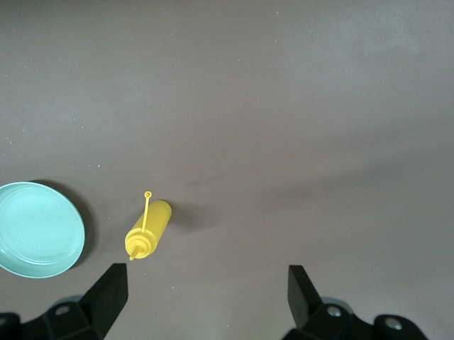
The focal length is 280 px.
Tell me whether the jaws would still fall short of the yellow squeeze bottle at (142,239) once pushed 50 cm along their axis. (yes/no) No
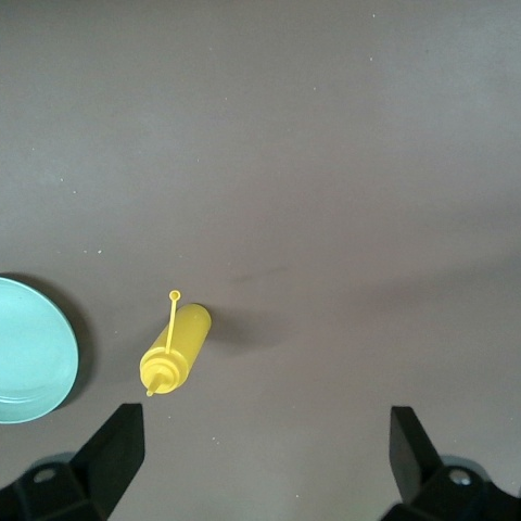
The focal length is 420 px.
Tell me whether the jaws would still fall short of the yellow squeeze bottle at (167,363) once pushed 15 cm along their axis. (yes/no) Yes
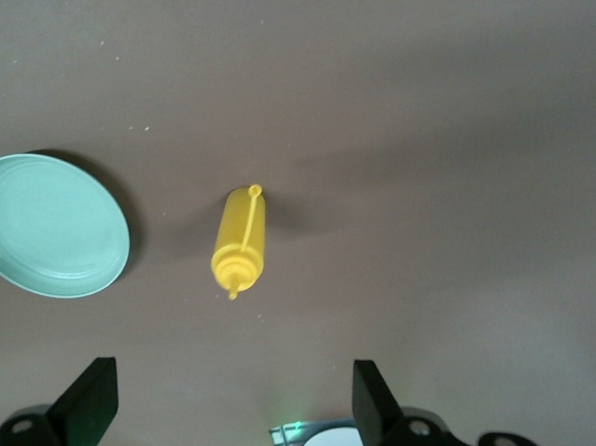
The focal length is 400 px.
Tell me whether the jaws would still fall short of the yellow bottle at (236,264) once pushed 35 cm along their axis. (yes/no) No
